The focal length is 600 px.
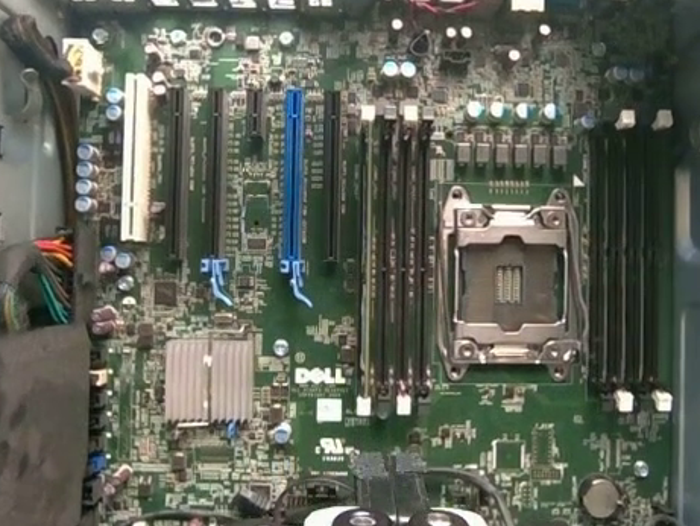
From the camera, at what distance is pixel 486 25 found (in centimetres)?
32.1

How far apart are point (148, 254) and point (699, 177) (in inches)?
11.56

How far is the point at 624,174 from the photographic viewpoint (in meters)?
0.321

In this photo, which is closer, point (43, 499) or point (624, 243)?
point (43, 499)

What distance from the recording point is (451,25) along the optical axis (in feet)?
1.051

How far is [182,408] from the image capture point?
311 millimetres

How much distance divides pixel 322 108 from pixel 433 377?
0.156 meters

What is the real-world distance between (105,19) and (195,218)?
0.119m

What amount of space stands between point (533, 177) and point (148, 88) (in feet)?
0.692

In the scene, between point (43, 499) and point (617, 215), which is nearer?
point (43, 499)

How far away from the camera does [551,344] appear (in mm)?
317

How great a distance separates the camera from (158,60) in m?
0.316

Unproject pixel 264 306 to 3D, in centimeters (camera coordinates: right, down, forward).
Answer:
(-4.5, 2.3, 32.0)

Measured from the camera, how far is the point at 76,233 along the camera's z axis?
11.69 inches

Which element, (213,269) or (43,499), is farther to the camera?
(213,269)

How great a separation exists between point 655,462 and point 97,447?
0.298 metres

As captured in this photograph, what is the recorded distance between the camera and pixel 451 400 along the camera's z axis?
12.68 inches

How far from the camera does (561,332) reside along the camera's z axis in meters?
0.317

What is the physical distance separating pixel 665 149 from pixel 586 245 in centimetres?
6.8

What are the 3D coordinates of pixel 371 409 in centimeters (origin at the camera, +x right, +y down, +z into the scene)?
(1.1, 7.6, 31.5)

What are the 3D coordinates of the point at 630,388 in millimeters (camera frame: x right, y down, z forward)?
(148, 66, 313)
